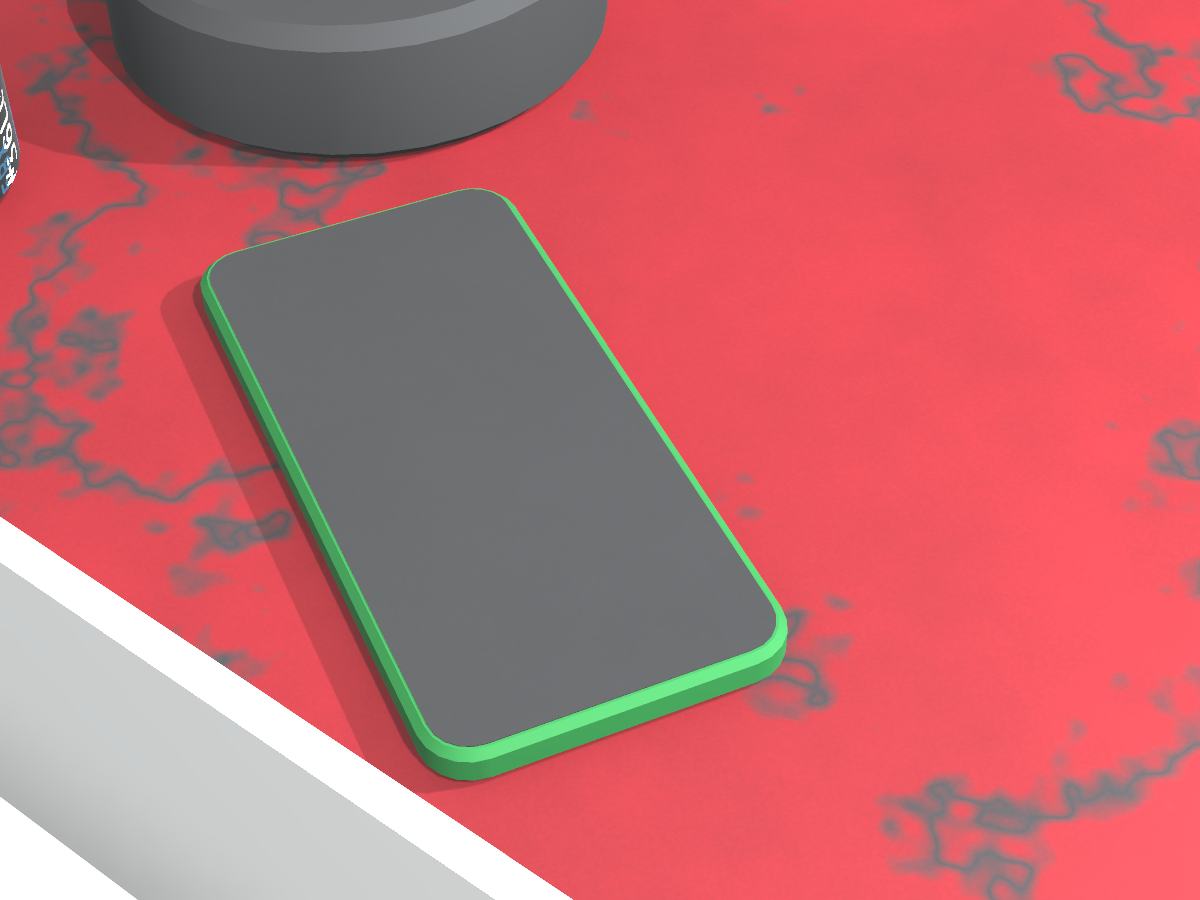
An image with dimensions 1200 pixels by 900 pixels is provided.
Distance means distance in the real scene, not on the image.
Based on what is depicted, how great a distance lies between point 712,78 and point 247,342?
13.8cm

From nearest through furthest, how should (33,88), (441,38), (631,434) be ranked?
(631,434)
(441,38)
(33,88)

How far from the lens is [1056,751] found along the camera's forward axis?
377 millimetres

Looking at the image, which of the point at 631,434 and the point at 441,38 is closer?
the point at 631,434

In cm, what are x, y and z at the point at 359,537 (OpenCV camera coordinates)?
(-4.3, 1.6, 40.1)

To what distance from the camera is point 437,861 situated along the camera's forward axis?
27.1cm

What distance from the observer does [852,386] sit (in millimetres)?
440

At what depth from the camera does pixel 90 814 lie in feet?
1.12

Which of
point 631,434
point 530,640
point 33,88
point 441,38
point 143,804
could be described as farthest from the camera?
point 33,88

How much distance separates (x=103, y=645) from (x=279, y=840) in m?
0.04

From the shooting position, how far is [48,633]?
30.9cm

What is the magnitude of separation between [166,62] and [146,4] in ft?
0.04

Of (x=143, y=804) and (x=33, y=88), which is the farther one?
(x=33, y=88)

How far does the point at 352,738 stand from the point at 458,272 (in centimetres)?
11.4

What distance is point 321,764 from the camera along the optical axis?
0.28 m

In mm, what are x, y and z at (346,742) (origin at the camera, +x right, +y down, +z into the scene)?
(-43, 50, 378)

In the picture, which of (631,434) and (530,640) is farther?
(631,434)

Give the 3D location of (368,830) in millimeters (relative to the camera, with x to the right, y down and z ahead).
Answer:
(-29, 48, 279)

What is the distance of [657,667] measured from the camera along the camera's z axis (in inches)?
14.93

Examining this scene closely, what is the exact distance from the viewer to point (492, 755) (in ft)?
1.21

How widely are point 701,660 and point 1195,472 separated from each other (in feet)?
0.36

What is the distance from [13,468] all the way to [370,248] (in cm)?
8.6

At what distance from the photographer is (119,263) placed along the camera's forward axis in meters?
0.47
